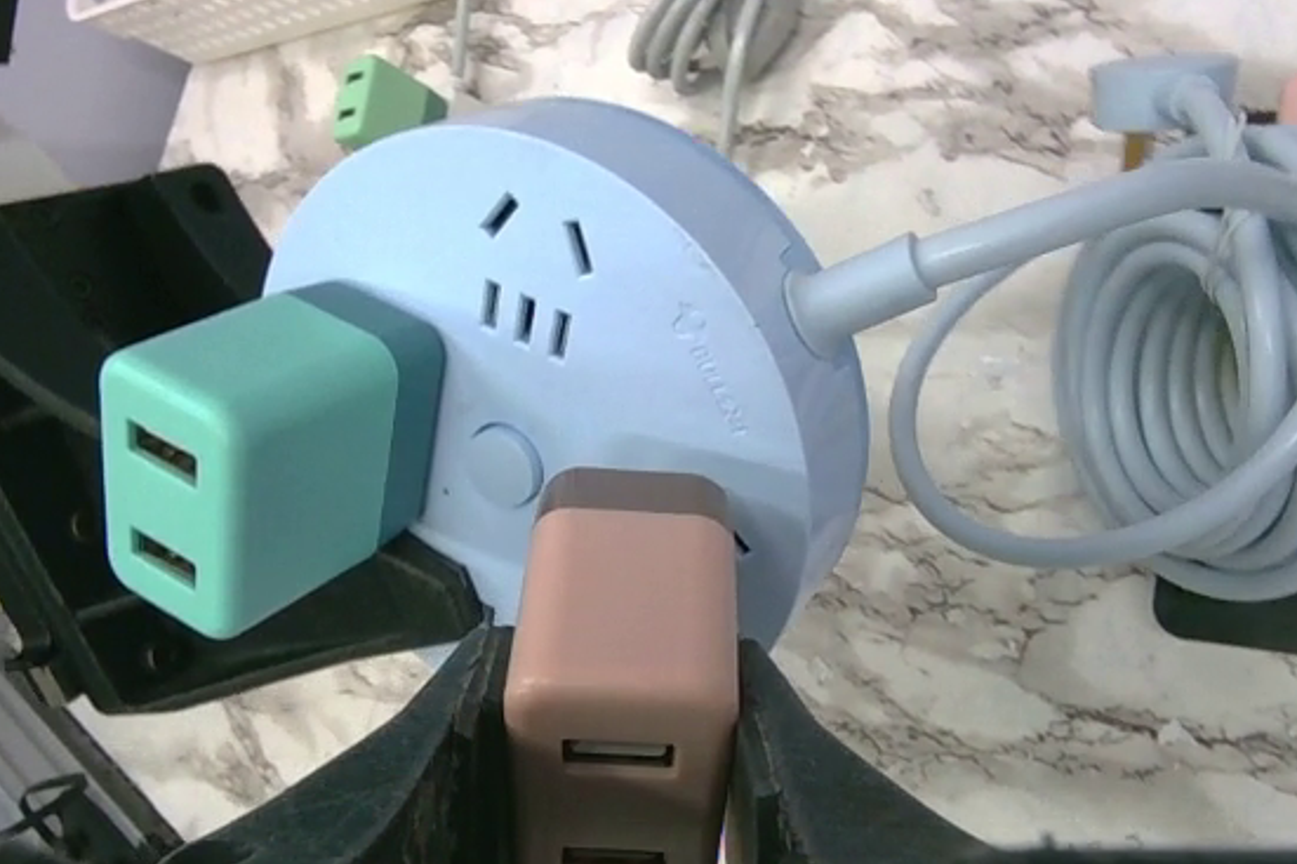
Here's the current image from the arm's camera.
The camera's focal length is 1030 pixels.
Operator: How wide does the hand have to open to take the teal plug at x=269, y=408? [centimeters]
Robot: Roughly 5.2 cm.
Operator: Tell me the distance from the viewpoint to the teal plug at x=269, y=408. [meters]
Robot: Approximately 0.138 m.
